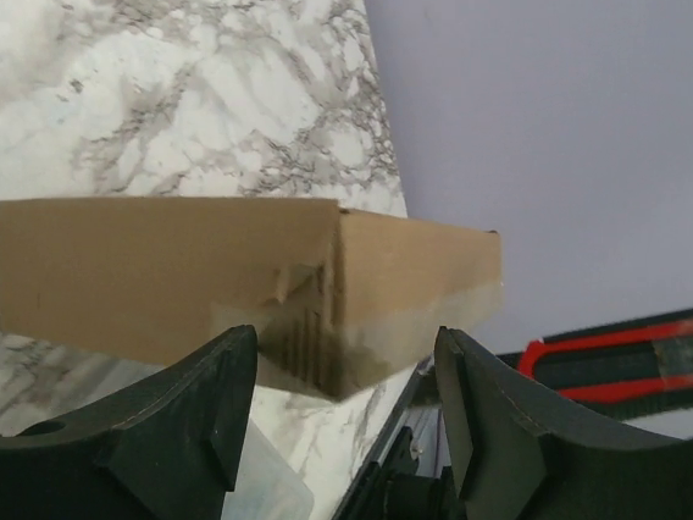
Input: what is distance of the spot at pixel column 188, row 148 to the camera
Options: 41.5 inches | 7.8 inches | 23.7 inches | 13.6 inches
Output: 13.6 inches
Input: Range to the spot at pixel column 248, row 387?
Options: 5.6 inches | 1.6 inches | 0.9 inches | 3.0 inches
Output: 5.6 inches
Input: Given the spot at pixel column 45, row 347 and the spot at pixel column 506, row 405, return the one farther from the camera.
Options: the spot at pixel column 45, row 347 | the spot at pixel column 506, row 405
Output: the spot at pixel column 45, row 347
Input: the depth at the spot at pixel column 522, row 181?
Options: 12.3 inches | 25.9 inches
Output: 25.9 inches
